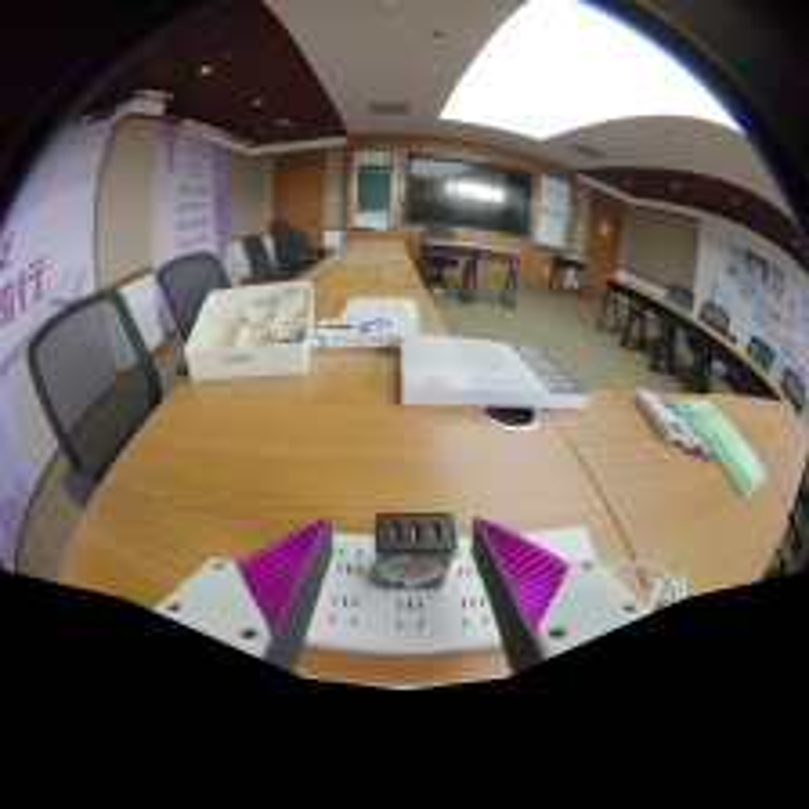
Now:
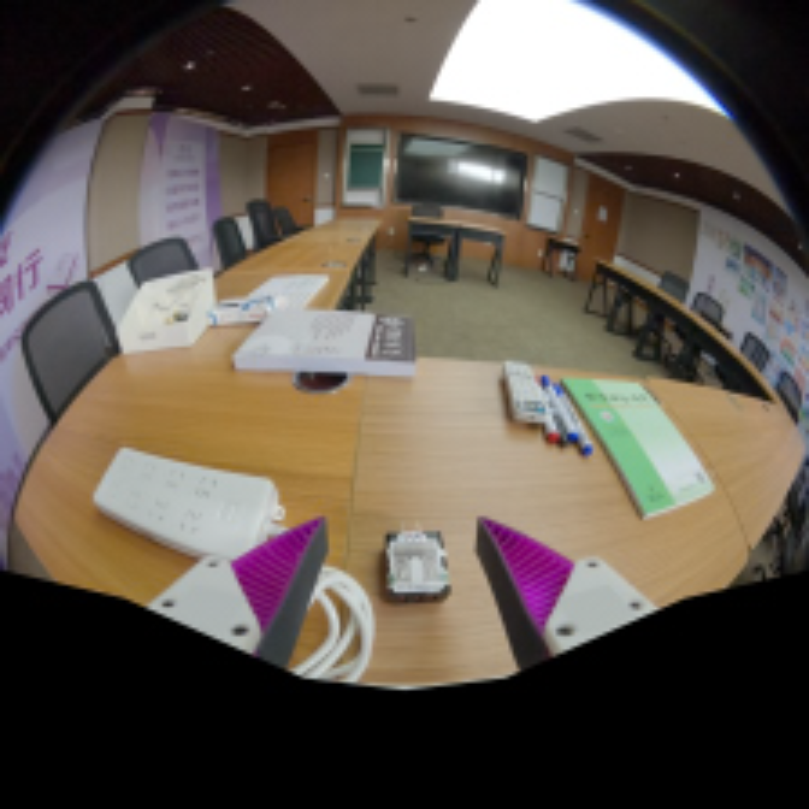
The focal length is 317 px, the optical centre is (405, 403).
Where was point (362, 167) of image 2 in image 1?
[371, 189]
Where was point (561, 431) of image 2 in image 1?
[693, 445]
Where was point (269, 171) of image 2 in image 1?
[276, 192]
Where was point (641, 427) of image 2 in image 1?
[724, 436]
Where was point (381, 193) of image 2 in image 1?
[389, 215]
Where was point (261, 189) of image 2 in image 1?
[269, 211]
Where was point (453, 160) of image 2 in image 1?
[460, 181]
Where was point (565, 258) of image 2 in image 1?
[571, 275]
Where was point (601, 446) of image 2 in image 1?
[710, 453]
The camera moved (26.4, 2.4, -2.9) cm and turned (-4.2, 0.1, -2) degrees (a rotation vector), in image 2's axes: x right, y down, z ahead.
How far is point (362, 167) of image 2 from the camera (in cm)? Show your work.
Match in image 1: (371, 189)
Lens distortion: too large to triangulate
Estimated depth ~ 409.3 cm
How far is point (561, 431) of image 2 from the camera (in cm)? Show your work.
Match in image 1: (693, 445)
Lens distortion: too large to triangulate
Estimated depth ~ 37.5 cm
